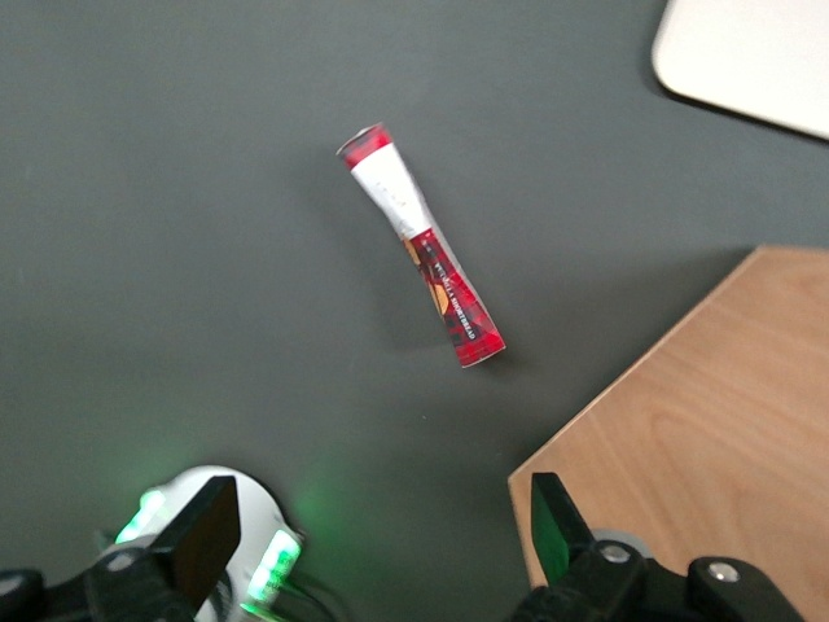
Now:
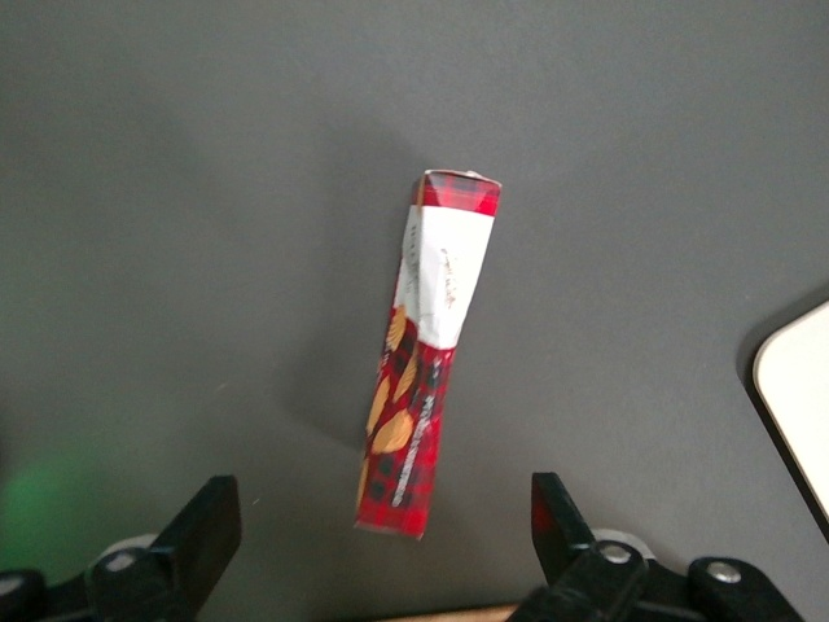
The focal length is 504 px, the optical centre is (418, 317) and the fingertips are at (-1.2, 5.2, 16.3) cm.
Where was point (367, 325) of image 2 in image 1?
[399, 263]
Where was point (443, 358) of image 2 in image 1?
[425, 237]
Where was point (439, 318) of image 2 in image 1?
[405, 219]
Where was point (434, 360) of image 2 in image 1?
[422, 243]
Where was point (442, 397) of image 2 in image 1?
[446, 258]
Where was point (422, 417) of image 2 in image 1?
[442, 278]
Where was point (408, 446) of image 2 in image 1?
[450, 300]
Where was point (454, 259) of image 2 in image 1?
[386, 183]
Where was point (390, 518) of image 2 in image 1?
[478, 349]
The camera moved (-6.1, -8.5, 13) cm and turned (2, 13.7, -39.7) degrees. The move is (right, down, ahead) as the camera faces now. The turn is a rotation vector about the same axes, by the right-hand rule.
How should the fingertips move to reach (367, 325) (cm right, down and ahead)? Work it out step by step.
Same point in image 1: (399, 263)
Lens distortion: small
With the camera's turn undone = (399, 263) rotated by (-2, -13.7, 39.7) degrees = (320, 238)
Disparity in y = 238 - 325 = -87 px
Pixels from centre = 238 - 317 = -79 px
Depth = (focal length · move down - pixels from centre · move ahead) / disparity = (504 · (-8.5) - (-79) · 13) / (-87) = (-4284 - (-1027)) / (-87) = -3257 / (-87) = 37.4 cm
Right of the camera = (x - centre x) · depth / focal length = (367 - 418) · 37.4 / 504 = -3.8 cm
Down from the camera = (y - centre y) · depth / focal length = (325 - 317) · 37.4 / 504 = 0.6 cm
Offset = (right, down, depth) - fingertips = (-3.8, 0.6, 37.4) - (-1.2, 5.2, 16.3) = (-2.6, -4.6, 21.1) cm
If I closed now, would that point be between the fingertips? no
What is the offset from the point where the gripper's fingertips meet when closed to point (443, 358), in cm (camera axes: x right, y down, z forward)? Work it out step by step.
Same point in image 1: (425, 237)
Lens distortion: small
With the camera's turn undone = (425, 237) rotated by (-2, -13.7, 39.7) degrees = (357, 235)
Disparity in y = 235 - 358 = -123 px
Pixels from centre = 235 - 317 = -82 px
Depth = (focal length · move down - pixels from centre · move ahead) / disparity = (504 · (-8.5) - (-82) · 13) / (-123) = (-4284 - (-1066)) / (-123) = -3218 / (-123) = 26.2 cm
Right of the camera = (x - centre x) · depth / focal length = (443 - 418) · 26.2 / 504 = 1.3 cm
Down from the camera = (y - centre y) · depth / focal length = (358 - 317) · 26.2 / 504 = 2.1 cm
Offset = (right, down, depth) - fingertips = (1.3, 2.1, 26.2) - (-1.2, 5.2, 16.3) = (2.5, -3.1, 9.9) cm
If I closed now, would that point be between the fingertips? no
